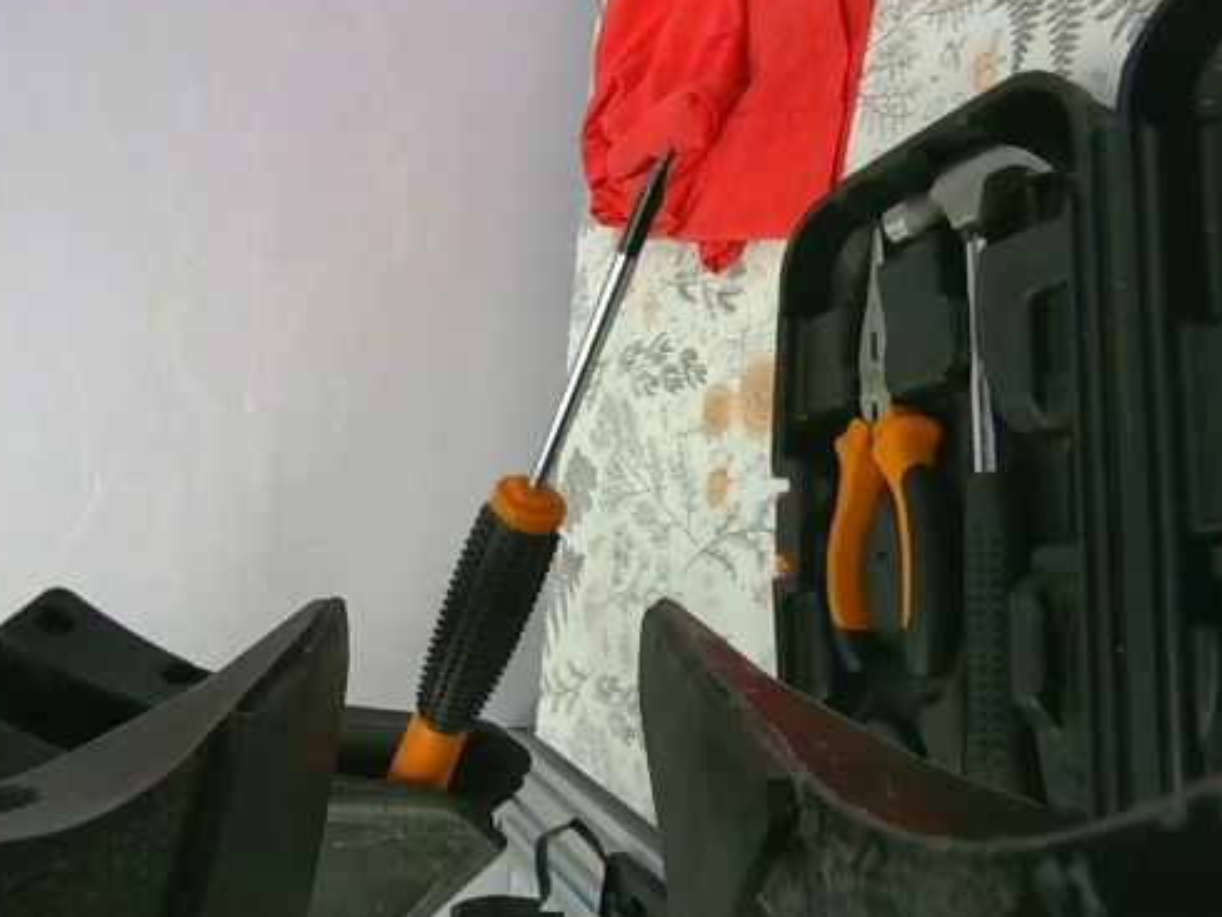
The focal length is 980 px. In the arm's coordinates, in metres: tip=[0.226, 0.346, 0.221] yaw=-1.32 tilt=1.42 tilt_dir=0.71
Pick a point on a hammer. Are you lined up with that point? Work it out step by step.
Hammer: pixel (995, 748)
Spot straight below the gripper: (491, 625)
Gap right in the image ≈ -0.098 m (measured parallel to the ground, though from here the point appears right of the landing spot)
Gap up in the image ≈ -0.022 m
Image right, in the arm's axes = (cos(yaw), sin(yaw)) = (cos(-1.32), sin(-1.32)) = (0.248, -0.969)
Image up, in the arm's axes = (-sin(yaw), cos(yaw)) = (0.969, 0.248)
Move = gap right × image right + gap up × image up = -0.098 × (0.248, -0.969) + (-0.022) × (0.969, 0.248) = (-0.046, 0.090) m
Target = tip + move = (0.226, 0.346) + (-0.046, 0.090) = (0.180, 0.436) m
Length of the move = √((-0.046)² + 0.090²) = 0.101 m
Lined up (within 0.02 m)? 0.101 ≥ 0.02, so no
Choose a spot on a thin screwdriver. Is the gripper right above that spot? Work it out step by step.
Thin screwdriver: pixel (513, 543)
Spot straight below the gripper: (491, 625)
Gap right in the image ≈ 0.015 m
Gap up in the image ≈ 0.011 m
Image right, in the arm's axes = (cos(yaw), sin(yaw)) = (cos(-1.32), sin(-1.32)) = (0.248, -0.969)
Image up, in the arm's axes = (-sin(yaw), cos(yaw)) = (0.969, 0.248)
Move = gap right × image right + gap up × image up = 0.015 × (0.248, -0.969) + 0.011 × (0.969, 0.248) = (0.014, -0.012) m
Target = tip + move = (0.226, 0.346) + (0.014, -0.012) = (0.240, 0.334) m
Length of the move = √(0.014² + (-0.012)²) = 0.018 m
Lined up (within 0.02 m)? 0.018 < 0.02, so yes
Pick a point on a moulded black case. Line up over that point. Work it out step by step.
Moulded black case: pixel (1113, 318)
Spot straight below the gripper: (491, 625)
Gap right in the image ≈ -0.034 m (measured parallel to the ground, though from here the point appears right of the landing spot)
Gap up in the image ≈ 0.089 m
Image right, in the arm's axes = (cos(yaw), sin(yaw)) = (cos(-1.32), sin(-1.32)) = (0.248, -0.969)
Image up, in the arm's axes = (-sin(yaw), cos(yaw)) = (0.969, 0.248)
Move = gap right × image right + gap up × image up = -0.034 × (0.248, -0.969) + 0.089 × (0.969, 0.248) = (0.078, 0.055) m
Target = tip + move = (0.226, 0.346) + (0.078, 0.055) = (0.304, 0.401) m
Length of the move = √(0.078² + 0.055²) = 0.095 m
Lined up to begin with (within 0.02 m)? 0.095 ≥ 0.02, so no
